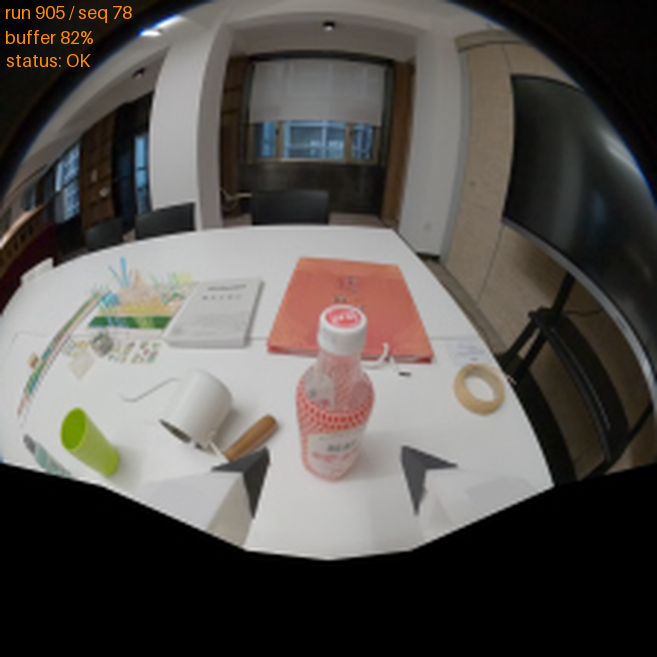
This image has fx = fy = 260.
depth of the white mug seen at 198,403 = 268 millimetres
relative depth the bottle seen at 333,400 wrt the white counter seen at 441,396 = -206 millimetres
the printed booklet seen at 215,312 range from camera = 499 millimetres
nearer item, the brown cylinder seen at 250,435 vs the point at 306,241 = the brown cylinder seen at 250,435
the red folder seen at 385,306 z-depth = 544 millimetres
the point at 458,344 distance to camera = 483 millimetres
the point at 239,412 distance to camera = 343 millimetres
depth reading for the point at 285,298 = 549 millimetres
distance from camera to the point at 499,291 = 1700 millimetres
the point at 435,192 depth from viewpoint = 2217 millimetres
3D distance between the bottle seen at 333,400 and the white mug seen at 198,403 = 187 millimetres
